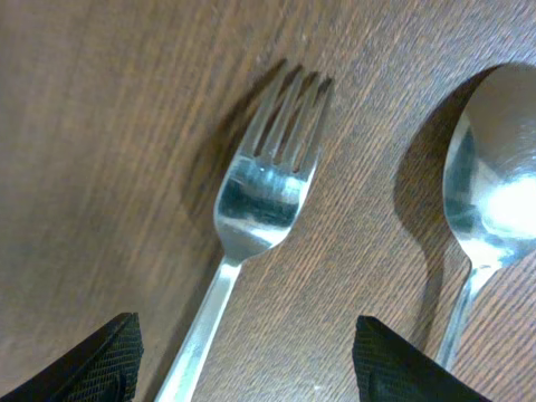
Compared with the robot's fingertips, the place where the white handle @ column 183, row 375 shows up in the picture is lower.
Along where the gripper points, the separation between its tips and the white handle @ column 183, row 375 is 3.9 cm.
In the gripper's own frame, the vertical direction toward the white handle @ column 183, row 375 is down.
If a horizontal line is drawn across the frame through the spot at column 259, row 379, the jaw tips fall above it.
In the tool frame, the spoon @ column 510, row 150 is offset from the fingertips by 8.9 cm to the right, 3.6 cm up and 4.4 cm forward.
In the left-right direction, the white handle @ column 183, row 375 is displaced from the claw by 2.6 cm to the left.
